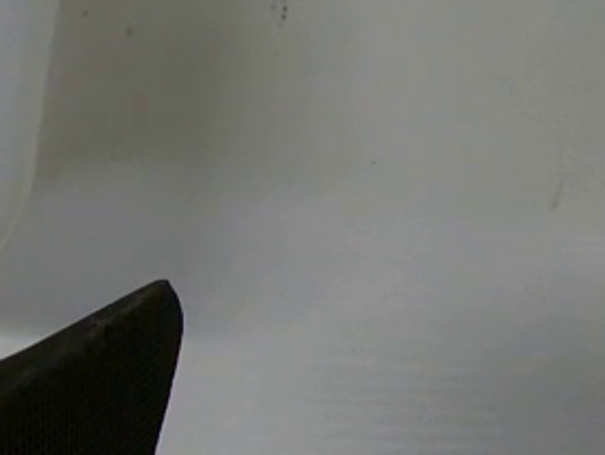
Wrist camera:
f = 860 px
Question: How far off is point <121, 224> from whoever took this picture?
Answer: 32.1 centimeters

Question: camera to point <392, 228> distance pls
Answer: 32.6 centimeters

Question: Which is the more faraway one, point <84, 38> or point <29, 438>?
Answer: point <84, 38>

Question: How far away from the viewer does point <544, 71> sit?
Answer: 33.4 centimeters

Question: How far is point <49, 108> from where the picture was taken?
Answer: 32.3 centimeters

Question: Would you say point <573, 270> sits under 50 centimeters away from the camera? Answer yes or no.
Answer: yes

